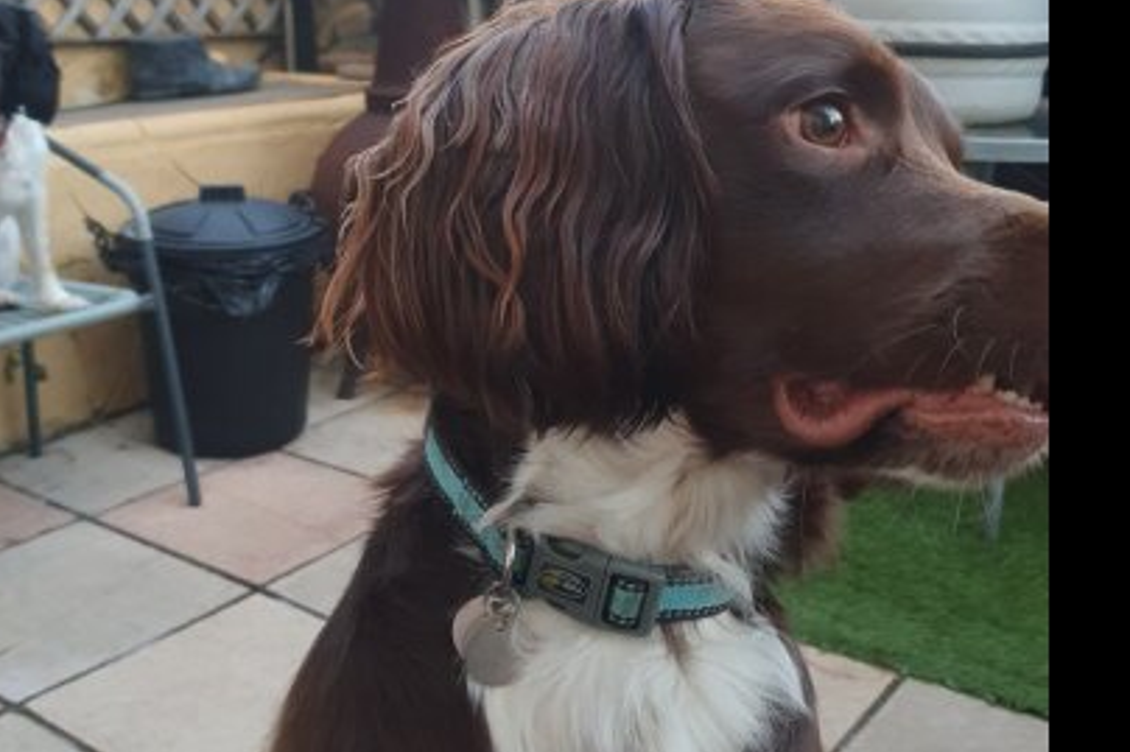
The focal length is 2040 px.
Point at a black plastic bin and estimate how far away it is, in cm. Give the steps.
Location: (230, 314)
Edges: (222, 188), (241, 454)
Size in the image = √((241 - 222)² + (454 - 188)²) = 267 px
Actual size ≈ 54.4 cm
Distance = focal length × actual size / size in the image = 2040 × 54.4 / 267 = 415.6 cm
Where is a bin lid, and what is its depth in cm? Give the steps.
Location: (227, 227)
Edges: (124, 233), (323, 225)
Size in the image = √((323 - 124)² + (233 - 225)²) = 199 px
Actual size ≈ 40.5 cm
Distance = focal length × actual size / size in the image = 2040 × 40.5 / 199 = 415.2 cm
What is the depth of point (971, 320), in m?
1.81
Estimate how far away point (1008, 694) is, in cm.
311.7
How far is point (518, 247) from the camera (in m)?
1.87
